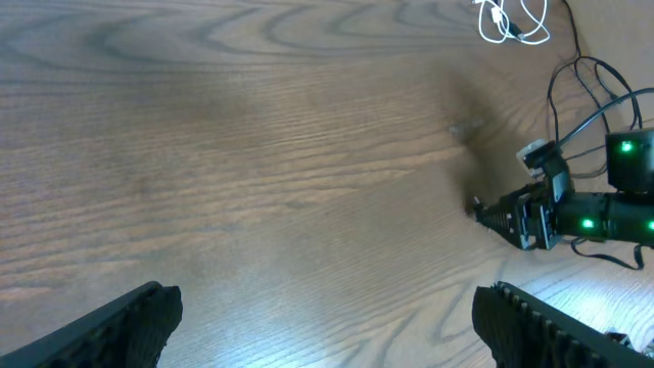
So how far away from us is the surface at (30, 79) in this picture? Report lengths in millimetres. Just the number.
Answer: 337
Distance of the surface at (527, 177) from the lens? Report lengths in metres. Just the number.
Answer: 0.599
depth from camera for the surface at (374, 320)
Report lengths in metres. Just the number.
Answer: 0.421
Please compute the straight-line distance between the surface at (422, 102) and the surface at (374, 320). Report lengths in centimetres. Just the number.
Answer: 34.2
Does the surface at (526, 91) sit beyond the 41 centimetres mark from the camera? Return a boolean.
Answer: True
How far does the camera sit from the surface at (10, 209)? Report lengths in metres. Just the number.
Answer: 0.307
